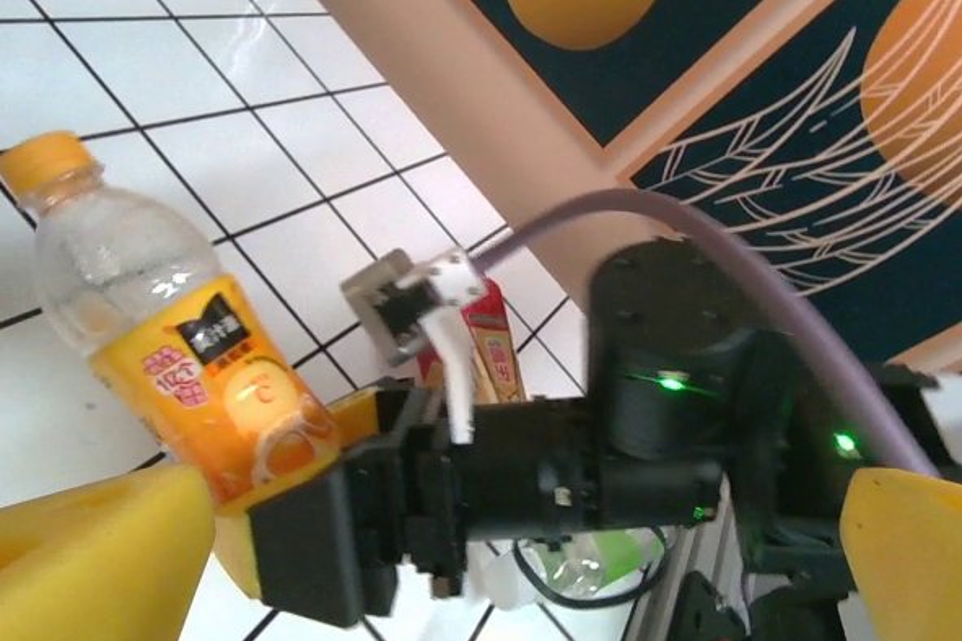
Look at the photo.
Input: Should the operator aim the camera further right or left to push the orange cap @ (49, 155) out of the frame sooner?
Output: right
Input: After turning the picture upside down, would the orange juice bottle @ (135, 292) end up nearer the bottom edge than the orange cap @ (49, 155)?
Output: no
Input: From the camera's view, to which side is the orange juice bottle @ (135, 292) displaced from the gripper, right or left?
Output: left
